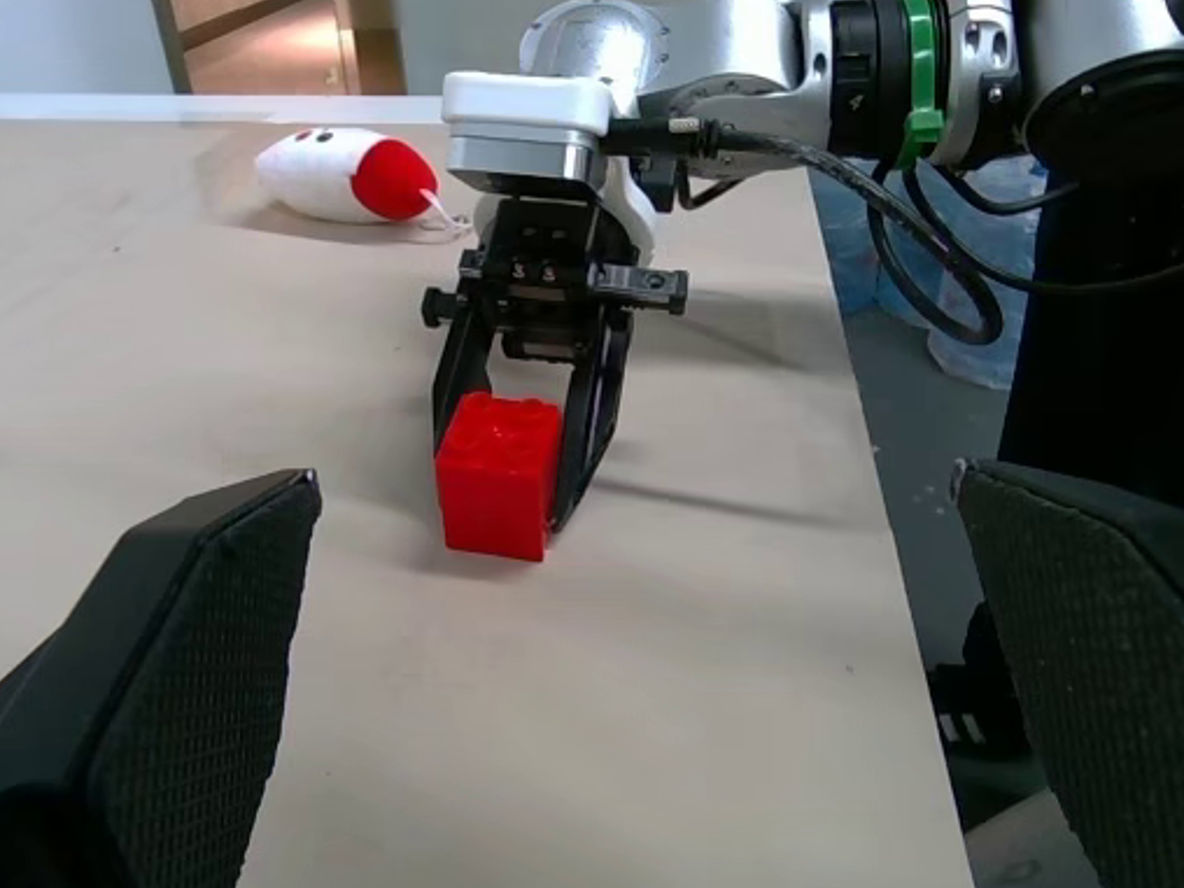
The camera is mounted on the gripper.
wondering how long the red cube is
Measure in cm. roughly 4.7 cm
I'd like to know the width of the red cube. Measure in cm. roughly 3.3 cm
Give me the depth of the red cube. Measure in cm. roughly 26.4 cm
